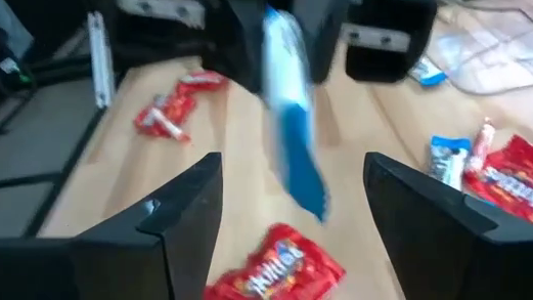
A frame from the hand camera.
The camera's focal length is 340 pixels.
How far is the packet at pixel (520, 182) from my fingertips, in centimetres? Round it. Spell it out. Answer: twenty-five centimetres
